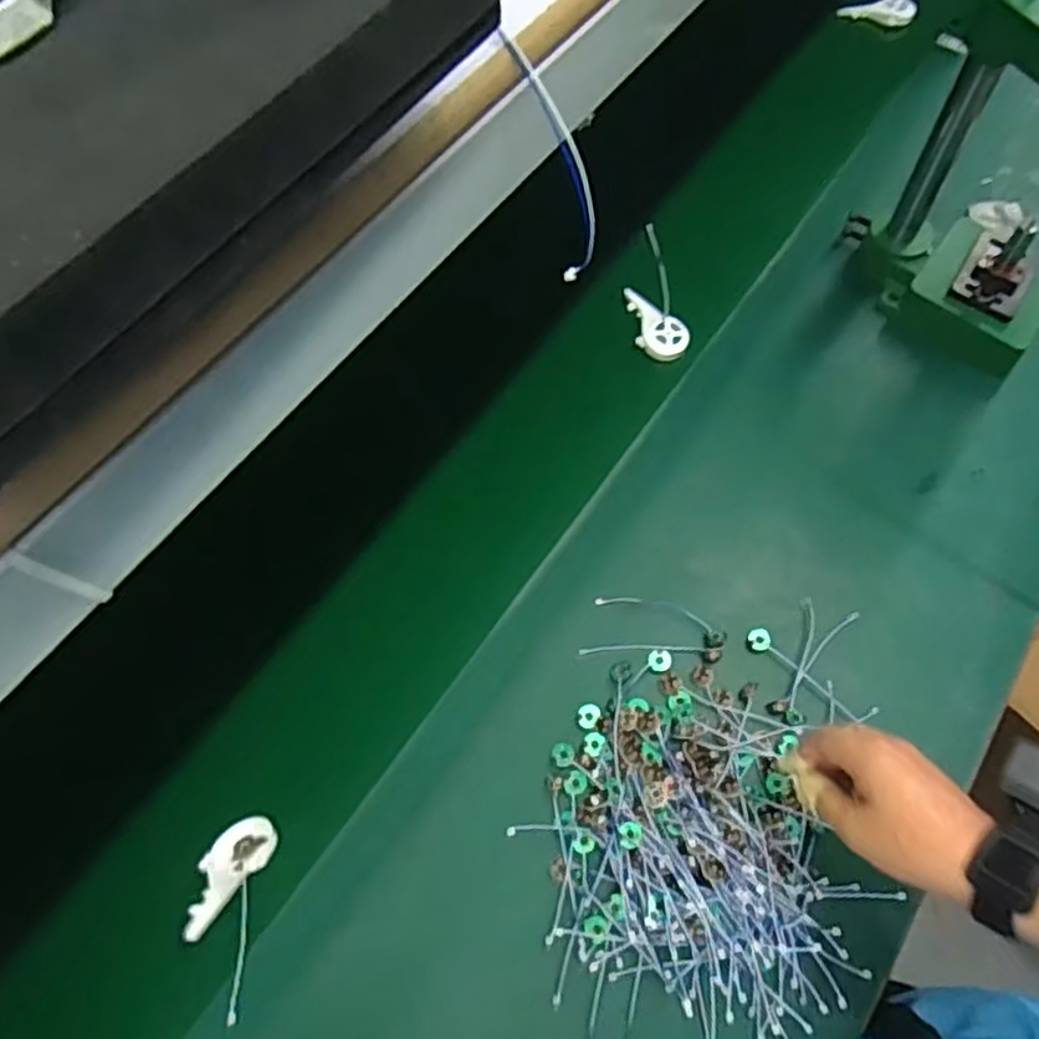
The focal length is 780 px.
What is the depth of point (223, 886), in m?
0.516
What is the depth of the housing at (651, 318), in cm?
76.6
